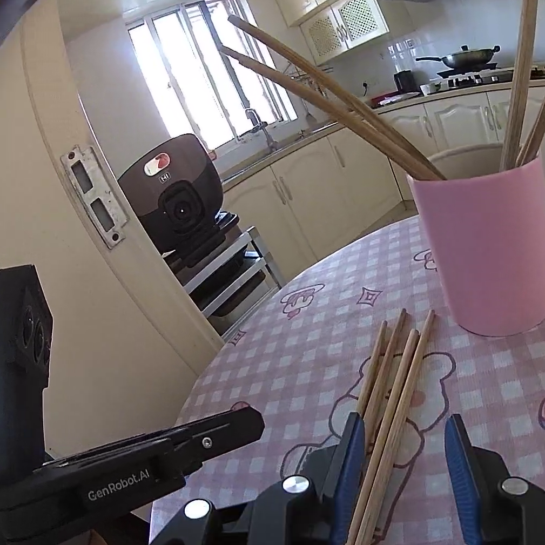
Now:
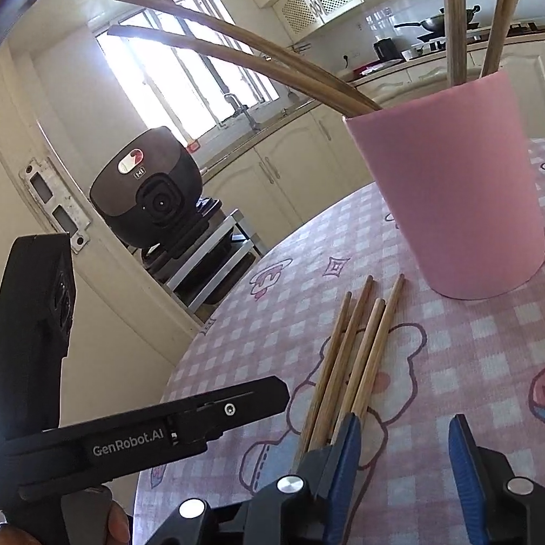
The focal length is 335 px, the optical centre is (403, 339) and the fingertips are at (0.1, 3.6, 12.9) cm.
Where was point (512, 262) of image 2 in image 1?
[528, 308]
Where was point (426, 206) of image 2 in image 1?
[465, 258]
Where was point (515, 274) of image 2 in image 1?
[529, 318]
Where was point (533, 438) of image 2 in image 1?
[542, 444]
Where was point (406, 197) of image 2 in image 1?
[450, 250]
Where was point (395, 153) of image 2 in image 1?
[453, 214]
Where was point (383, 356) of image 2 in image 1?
[419, 378]
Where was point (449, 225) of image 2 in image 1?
[485, 276]
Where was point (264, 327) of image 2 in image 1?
[300, 344]
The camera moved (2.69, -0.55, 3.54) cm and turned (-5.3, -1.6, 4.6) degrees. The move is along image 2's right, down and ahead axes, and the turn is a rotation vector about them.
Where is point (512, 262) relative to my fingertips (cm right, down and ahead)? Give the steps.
Match in image 1: (528, 308)
Lens distortion: too large to triangulate
Estimated depth ≈ 15.9 cm
Right of the camera ≈ 5.5 cm
Down from the camera ≈ -3.9 cm
Offset = (right, down, depth) - fingertips = (5.5, -3.9, 15.9) - (0.1, 3.6, 12.9) = (5.4, -7.5, 3.0) cm
Between the fingers? no
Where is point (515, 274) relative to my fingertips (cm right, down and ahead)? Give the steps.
Match in image 1: (529, 318)
Lens distortion: too large to triangulate
Estimated depth ≈ 16.4 cm
Right of the camera ≈ 5.8 cm
Down from the camera ≈ -3.4 cm
Offset = (right, down, depth) - fingertips = (5.8, -3.4, 16.4) - (0.1, 3.6, 12.9) = (5.7, -7.0, 3.5) cm
Between the fingers? no
